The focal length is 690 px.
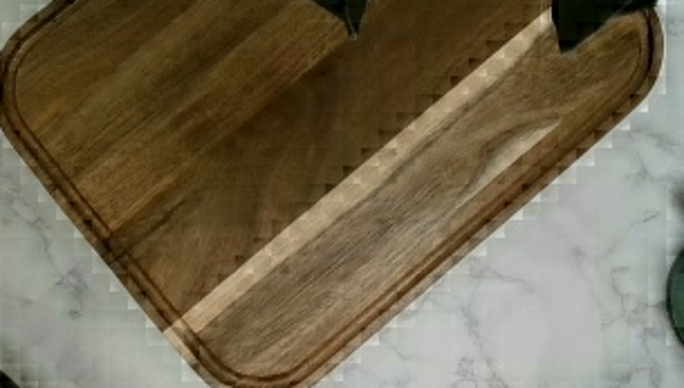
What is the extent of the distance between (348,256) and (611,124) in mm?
201

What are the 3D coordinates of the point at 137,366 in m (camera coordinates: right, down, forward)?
(-0.137, 0.115, 0.468)

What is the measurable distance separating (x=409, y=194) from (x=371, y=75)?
85 millimetres

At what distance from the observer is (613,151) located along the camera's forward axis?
0.485 metres

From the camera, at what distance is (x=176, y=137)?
464 millimetres

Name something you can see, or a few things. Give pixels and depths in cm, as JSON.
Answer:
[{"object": "cutting board", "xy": [312, 167], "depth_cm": 46.4}]

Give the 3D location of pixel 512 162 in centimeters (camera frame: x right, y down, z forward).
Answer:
(11.5, -2.1, 46.9)

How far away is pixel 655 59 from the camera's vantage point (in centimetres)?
48.1

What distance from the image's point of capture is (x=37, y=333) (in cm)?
46.8

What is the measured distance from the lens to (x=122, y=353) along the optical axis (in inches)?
18.42

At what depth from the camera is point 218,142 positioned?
0.464 m

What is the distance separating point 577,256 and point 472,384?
113mm

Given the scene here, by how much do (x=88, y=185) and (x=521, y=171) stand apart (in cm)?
29.1

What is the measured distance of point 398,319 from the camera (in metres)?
0.473

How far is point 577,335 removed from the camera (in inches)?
18.82
